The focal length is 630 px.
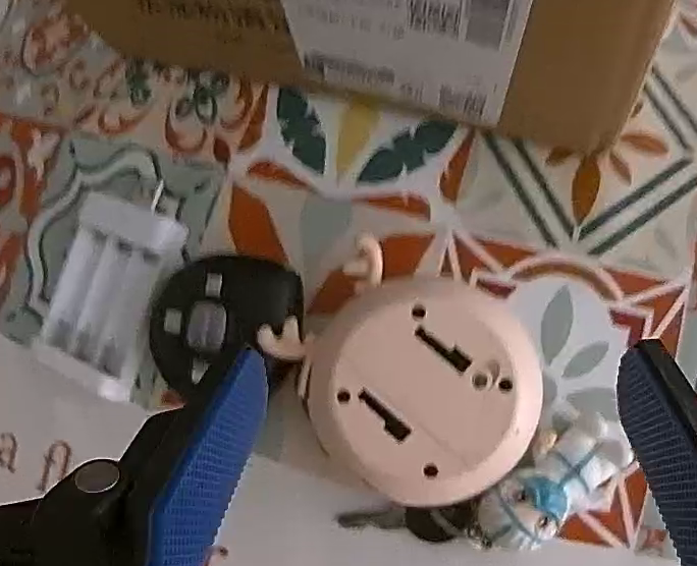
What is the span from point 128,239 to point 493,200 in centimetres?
14.1

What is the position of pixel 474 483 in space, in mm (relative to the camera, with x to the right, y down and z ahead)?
(35, 60, 177)

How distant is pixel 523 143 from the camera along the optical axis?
8.94 inches

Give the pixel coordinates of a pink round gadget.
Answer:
(428,389)

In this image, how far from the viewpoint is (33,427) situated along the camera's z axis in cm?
24.4

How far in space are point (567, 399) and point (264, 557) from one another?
0.12m

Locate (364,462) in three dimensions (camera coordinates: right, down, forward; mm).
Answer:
(4, 53, 181)

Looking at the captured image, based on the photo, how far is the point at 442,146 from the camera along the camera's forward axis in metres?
0.23

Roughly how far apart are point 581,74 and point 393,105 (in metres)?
0.08

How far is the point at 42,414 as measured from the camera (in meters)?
0.24

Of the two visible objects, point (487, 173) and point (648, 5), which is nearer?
point (648, 5)

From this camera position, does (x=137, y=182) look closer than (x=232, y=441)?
No

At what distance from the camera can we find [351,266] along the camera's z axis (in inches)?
9.11

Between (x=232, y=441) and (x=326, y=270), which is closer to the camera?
(x=232, y=441)

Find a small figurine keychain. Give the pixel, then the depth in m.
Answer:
[560,480], 0.178 m

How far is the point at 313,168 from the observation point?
0.797 ft

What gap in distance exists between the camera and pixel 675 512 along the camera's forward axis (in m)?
0.09

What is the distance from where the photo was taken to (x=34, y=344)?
236 millimetres

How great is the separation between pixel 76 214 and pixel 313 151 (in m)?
0.11
